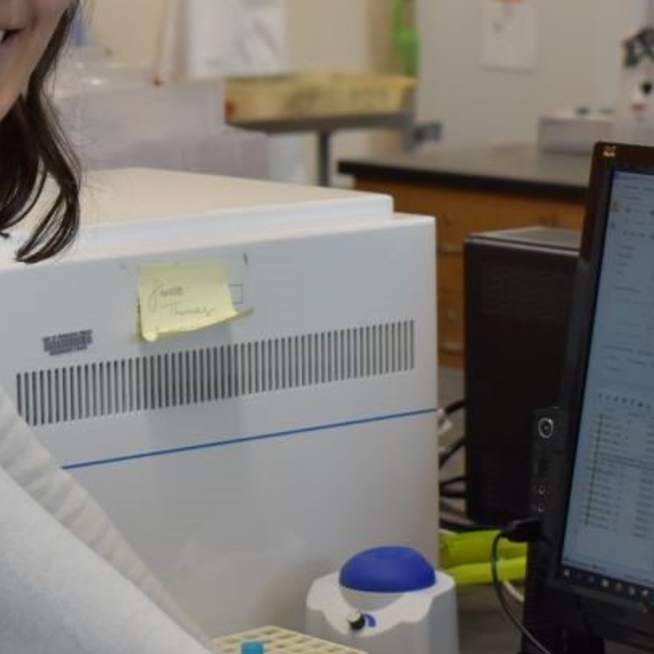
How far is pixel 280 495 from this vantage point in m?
1.65

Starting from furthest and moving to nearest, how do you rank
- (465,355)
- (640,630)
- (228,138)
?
(228,138) → (465,355) → (640,630)

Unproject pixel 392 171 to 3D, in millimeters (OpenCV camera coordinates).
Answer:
(146, -347, 4657)

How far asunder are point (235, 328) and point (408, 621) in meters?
0.27

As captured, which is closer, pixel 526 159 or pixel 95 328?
pixel 95 328

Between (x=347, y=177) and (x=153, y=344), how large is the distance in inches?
160

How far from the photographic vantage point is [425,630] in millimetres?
1502

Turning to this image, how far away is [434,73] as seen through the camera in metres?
6.08

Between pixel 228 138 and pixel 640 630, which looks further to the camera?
pixel 228 138

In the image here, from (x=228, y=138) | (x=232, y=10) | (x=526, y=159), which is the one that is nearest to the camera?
(x=228, y=138)

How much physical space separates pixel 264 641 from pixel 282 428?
0.58ft

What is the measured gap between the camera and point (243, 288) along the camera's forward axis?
1613 millimetres

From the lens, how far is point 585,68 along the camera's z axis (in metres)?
5.72

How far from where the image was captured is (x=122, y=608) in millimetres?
1012

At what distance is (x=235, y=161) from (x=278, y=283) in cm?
81

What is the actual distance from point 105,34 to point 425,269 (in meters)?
3.91

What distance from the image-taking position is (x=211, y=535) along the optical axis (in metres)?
1.60

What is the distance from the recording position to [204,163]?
94.5 inches

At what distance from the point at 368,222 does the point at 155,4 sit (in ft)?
13.3

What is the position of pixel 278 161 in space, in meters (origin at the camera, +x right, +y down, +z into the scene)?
(-0.13, -0.44, 5.59)

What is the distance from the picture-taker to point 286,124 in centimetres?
513

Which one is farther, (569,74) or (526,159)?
(569,74)

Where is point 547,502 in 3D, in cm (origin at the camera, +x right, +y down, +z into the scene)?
(15, 12, 147)
